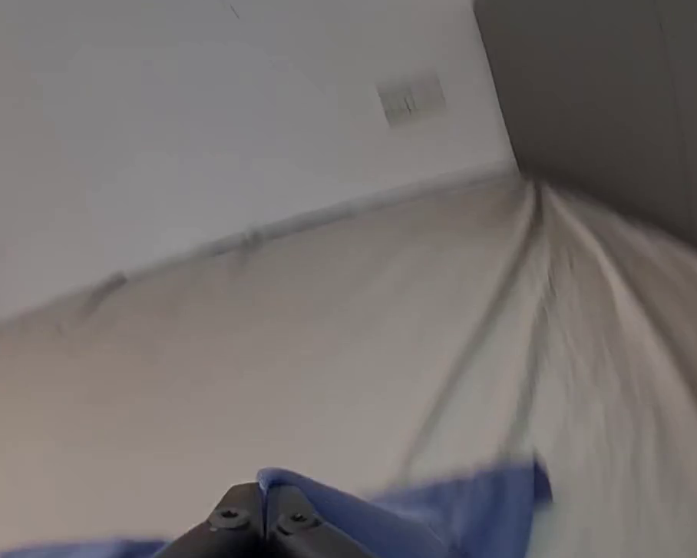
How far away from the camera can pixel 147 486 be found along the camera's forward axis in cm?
42.3

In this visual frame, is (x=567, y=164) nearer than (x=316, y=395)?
No

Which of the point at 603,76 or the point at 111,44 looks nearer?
the point at 603,76

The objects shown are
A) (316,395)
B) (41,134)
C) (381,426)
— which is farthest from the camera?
(41,134)

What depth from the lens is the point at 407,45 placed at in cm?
110.5

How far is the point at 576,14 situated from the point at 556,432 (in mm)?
645

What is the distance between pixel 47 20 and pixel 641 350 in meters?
1.595

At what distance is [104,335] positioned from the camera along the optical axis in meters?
0.871

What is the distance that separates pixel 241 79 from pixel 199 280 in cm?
57.9

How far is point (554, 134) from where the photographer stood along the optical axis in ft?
2.865

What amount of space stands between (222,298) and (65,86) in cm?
89.9

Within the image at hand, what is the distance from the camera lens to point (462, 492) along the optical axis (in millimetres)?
292

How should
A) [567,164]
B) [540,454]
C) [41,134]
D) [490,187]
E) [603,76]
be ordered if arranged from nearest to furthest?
[540,454], [603,76], [567,164], [490,187], [41,134]

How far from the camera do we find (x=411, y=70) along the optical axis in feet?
3.719

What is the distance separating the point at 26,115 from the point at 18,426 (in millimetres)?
1043

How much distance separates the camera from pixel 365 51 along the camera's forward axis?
110.8 centimetres

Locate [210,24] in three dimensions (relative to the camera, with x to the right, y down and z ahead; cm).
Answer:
(-35.2, -72.0, 104.6)

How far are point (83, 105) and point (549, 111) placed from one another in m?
1.269

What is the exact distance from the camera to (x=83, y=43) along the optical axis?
101.8cm

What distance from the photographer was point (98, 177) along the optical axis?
1.193 m

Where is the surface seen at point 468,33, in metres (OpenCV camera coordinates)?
(0.362, -0.684, 1.093)

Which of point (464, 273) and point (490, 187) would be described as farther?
point (490, 187)

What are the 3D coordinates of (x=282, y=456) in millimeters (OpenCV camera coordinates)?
(-65, 186, 426)
